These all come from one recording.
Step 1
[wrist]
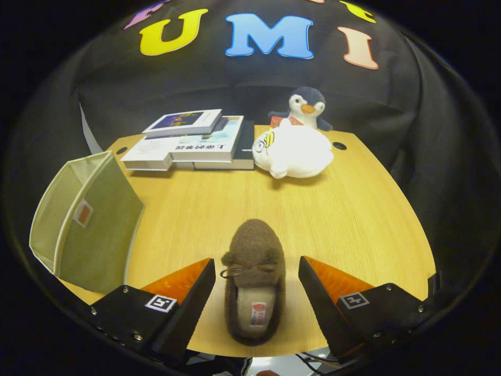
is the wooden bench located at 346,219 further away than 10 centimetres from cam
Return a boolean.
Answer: True
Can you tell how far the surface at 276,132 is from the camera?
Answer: 39.2 centimetres.
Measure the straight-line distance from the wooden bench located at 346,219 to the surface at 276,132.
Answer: 28.2 centimetres.
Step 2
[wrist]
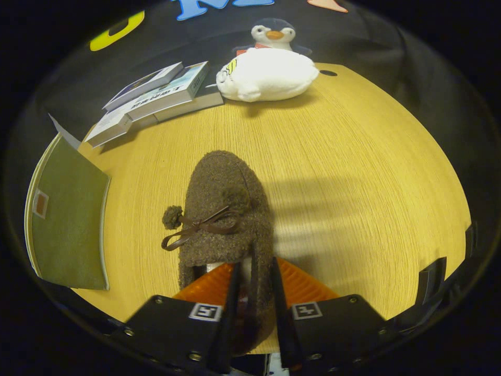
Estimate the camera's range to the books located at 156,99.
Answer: 26.1 centimetres.
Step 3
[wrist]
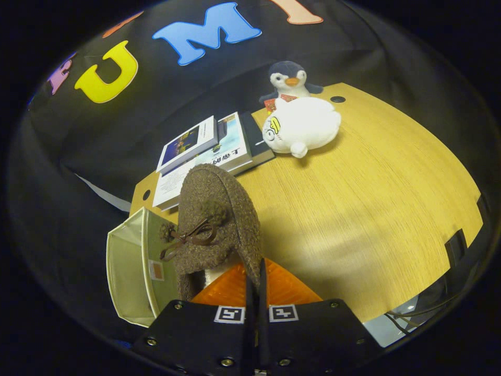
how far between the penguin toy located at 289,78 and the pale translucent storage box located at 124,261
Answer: 67.3 centimetres.
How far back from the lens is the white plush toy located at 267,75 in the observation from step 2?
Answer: 22.7 centimetres.
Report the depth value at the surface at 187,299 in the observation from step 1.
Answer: 7.5 centimetres.
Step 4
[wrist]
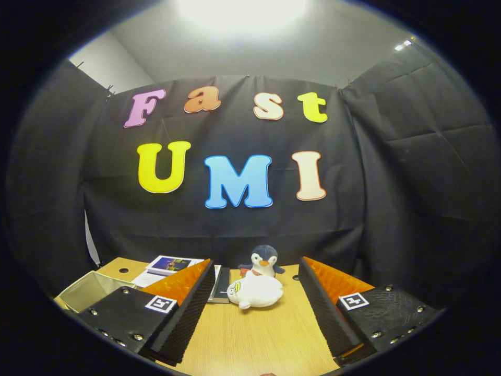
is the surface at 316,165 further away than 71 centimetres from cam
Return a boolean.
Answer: True
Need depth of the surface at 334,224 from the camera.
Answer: 84.9 centimetres.
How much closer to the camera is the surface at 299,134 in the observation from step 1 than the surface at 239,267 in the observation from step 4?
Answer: 25.3 centimetres.
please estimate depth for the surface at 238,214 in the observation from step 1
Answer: 34.3 centimetres.
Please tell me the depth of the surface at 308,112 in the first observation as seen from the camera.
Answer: 40.7 centimetres.
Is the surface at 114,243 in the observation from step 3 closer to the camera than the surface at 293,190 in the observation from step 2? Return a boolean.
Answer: False
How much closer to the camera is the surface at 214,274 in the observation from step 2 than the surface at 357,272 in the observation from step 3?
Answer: 11.1 centimetres.
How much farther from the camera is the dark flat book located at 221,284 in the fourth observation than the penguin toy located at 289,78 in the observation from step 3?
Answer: 21.9 centimetres.
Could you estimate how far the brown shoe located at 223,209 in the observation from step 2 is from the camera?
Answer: 12.6 centimetres.
